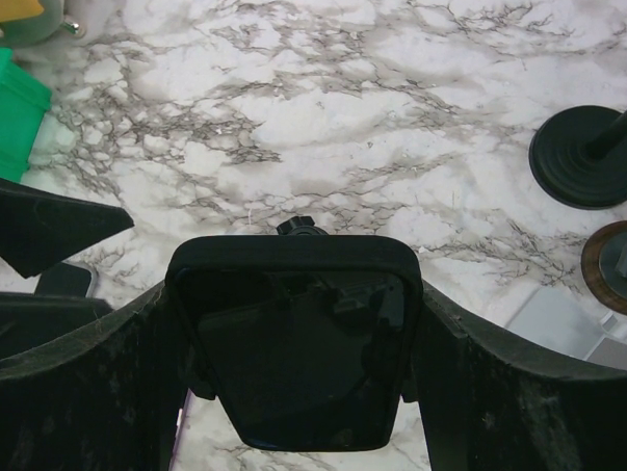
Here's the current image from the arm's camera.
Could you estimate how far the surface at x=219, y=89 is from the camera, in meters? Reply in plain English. Relative to the camera, the surface at x=219, y=89 sits at a depth of 0.515 meters.
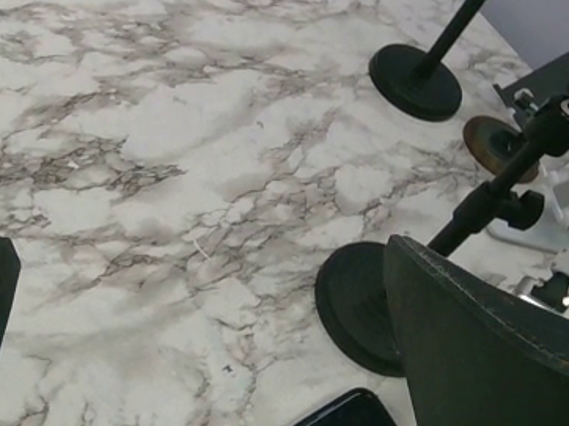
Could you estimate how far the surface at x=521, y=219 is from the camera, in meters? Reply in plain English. Relative to the camera, the surface at x=521, y=219 sits at a depth of 0.410 meters.
